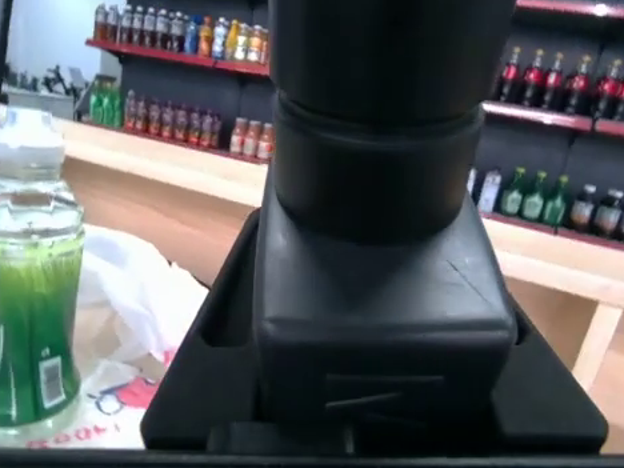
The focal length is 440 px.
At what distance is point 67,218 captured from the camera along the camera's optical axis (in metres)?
0.28

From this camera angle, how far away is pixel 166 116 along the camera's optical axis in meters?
2.02

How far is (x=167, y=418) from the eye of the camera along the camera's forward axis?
0.06m

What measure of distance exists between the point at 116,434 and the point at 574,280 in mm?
366

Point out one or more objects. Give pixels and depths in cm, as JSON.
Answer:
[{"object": "bottle", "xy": [23, 280], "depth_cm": 27.0}]

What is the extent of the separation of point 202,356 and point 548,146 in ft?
6.43

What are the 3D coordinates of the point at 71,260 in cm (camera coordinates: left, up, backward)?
(15.9, -1.8, -29.0)

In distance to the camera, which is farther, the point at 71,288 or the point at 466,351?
the point at 71,288

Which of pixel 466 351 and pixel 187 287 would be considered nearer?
pixel 466 351

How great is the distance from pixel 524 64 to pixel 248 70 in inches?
44.86

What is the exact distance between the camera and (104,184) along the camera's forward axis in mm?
622

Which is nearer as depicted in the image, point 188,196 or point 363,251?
point 363,251

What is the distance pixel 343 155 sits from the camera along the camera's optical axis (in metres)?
0.06

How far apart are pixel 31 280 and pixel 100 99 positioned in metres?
2.30

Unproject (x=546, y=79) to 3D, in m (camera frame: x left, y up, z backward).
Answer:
(-0.885, 0.585, -1.636)

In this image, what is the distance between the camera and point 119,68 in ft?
7.63

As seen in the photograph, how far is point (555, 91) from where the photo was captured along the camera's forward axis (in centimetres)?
163.2

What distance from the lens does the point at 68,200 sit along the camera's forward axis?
0.28m
